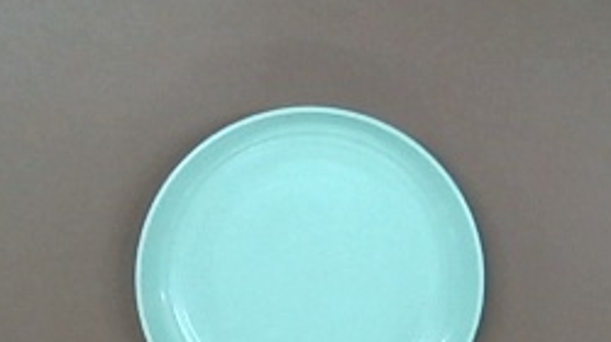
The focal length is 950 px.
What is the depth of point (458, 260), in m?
0.547
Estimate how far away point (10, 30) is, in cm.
54.8
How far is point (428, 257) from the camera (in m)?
0.555
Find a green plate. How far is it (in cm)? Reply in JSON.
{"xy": [309, 250], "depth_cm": 55.7}
